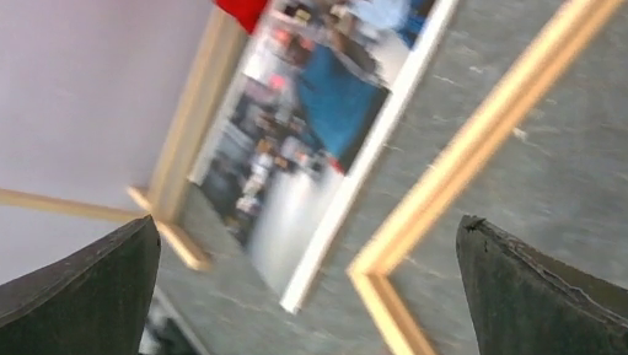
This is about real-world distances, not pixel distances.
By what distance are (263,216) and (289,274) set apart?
8.5 cm

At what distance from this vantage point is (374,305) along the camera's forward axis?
41.9 cm

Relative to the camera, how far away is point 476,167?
0.396 m

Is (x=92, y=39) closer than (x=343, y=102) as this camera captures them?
No

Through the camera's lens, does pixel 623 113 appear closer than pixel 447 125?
Yes

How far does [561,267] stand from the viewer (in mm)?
105

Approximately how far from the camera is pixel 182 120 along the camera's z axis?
28.63 inches

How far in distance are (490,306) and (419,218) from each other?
29.7 cm

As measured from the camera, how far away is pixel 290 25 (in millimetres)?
634

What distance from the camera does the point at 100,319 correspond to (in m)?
0.109

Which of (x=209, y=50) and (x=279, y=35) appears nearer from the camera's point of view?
(x=279, y=35)

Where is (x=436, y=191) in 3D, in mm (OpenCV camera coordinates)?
(93, 10, 403)

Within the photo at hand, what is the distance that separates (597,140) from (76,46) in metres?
0.654

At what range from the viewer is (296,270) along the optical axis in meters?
0.523

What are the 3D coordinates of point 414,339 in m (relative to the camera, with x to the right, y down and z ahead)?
(0.075, 0.120, 0.396)

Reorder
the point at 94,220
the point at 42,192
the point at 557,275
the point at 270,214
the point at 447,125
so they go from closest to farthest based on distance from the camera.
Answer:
1. the point at 557,275
2. the point at 447,125
3. the point at 270,214
4. the point at 42,192
5. the point at 94,220

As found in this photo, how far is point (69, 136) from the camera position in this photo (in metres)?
0.759

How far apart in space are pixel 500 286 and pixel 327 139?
0.421 meters

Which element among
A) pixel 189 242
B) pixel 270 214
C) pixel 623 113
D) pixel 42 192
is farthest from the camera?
pixel 42 192

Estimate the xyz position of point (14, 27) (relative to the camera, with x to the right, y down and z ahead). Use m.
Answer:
(-0.386, -0.193, 0.675)

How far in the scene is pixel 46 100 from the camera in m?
0.726

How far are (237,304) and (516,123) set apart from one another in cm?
36.3

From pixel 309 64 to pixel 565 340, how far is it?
52.4 cm
